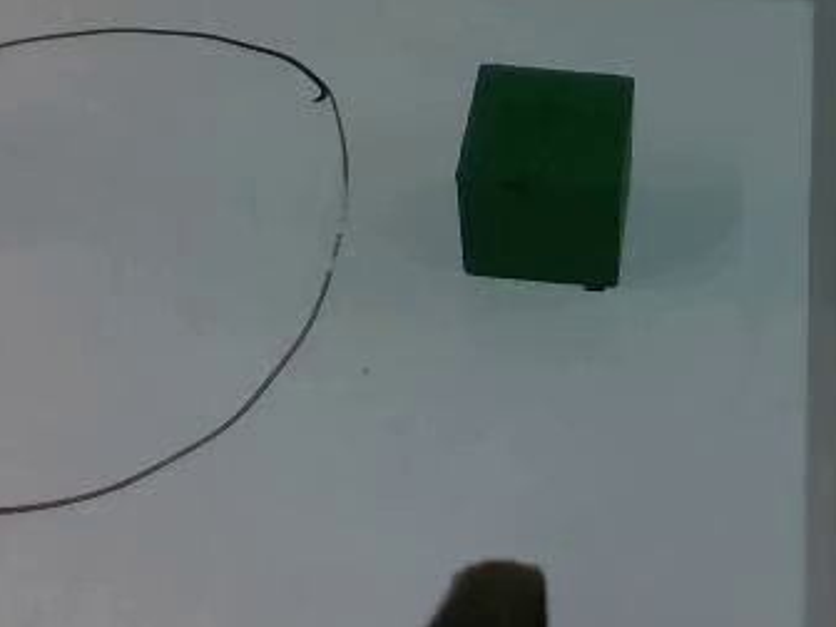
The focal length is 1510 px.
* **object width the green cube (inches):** 2.0
